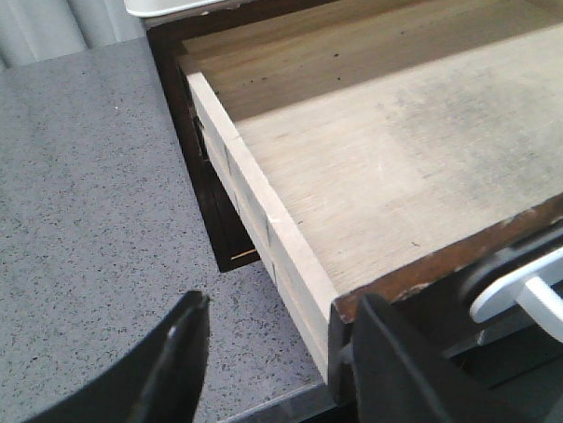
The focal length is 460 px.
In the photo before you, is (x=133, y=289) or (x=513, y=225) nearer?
(x=513, y=225)

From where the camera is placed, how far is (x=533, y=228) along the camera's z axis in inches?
6.18

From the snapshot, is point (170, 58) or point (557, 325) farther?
point (170, 58)

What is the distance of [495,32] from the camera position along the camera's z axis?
36.9 cm

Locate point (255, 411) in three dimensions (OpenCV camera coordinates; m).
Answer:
(-0.017, 0.130, 0.308)

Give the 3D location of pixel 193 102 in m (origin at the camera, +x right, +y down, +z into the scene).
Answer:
(-0.053, -0.065, 0.273)

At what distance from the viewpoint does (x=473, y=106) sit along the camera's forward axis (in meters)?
0.308

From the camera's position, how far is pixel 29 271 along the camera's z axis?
16.08 inches

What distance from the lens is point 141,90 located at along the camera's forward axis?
2.012ft

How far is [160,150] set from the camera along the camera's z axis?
514 millimetres

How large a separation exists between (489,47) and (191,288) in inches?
11.93

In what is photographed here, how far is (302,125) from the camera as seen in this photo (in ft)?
1.016

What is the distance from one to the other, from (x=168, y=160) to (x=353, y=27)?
24.8cm

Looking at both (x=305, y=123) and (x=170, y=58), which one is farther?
(x=305, y=123)

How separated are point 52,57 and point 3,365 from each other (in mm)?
524

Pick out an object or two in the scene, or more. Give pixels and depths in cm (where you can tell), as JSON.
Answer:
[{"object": "white handle", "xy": [532, 287], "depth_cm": 17.1}, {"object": "pale box", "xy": [188, 0]}]

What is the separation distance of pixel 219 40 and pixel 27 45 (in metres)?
0.522

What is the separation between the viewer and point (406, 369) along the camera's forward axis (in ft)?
0.265
